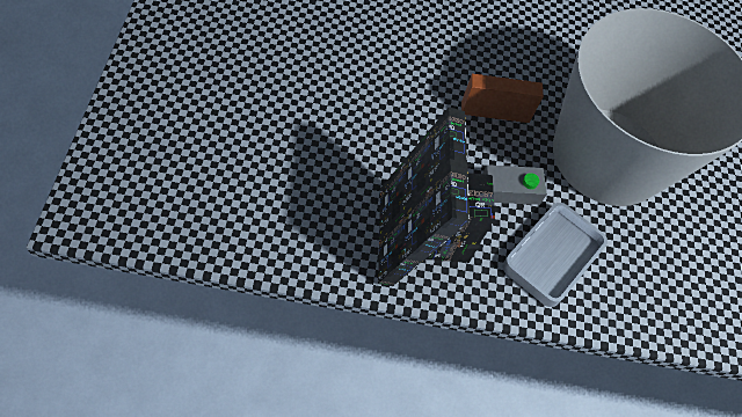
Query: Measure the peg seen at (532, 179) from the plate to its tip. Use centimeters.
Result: about 0.9cm
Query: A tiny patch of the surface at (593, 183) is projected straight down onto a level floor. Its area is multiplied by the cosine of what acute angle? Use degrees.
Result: about 79°
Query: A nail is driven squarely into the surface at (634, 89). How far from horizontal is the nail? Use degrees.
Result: about 11°
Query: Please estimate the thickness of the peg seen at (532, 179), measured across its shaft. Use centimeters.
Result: about 2.2cm
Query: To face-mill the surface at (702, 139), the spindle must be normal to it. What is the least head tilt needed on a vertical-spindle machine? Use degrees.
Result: about 80°
